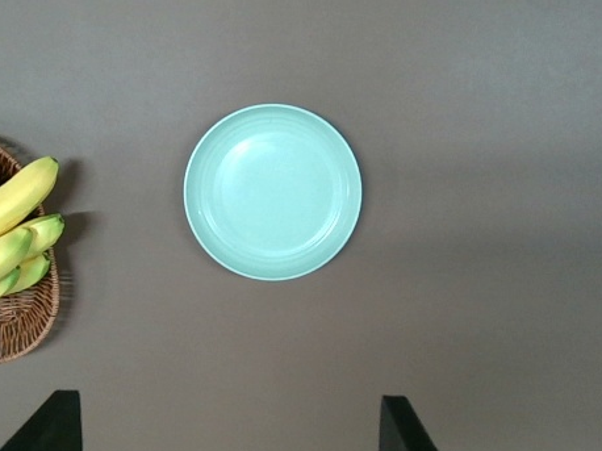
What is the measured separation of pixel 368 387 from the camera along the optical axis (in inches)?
25.39

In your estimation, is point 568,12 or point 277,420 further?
point 277,420

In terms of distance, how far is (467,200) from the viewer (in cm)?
60.4

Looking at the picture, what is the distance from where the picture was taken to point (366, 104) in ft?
1.90

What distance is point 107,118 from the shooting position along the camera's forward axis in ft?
1.86

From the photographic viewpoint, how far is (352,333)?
630mm

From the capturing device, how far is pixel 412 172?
0.59 metres

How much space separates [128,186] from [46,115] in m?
0.12

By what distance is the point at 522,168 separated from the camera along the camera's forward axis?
60.0 cm

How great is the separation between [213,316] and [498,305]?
346 mm

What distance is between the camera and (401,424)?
0.431 ft

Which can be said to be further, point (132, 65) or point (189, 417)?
point (189, 417)

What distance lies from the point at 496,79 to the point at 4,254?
55.6 cm

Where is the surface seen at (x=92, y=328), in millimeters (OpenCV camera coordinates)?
(-260, 128, 616)

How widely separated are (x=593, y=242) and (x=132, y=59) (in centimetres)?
57.3

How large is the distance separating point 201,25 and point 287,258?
0.908ft

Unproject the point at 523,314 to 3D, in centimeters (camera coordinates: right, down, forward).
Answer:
(26.9, 10.9, 63.4)

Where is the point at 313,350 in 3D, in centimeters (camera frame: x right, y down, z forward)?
(1.5, 15.5, 63.3)

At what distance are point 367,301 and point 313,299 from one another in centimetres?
6.5

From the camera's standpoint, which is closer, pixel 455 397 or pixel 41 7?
pixel 41 7

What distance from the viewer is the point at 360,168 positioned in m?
0.59
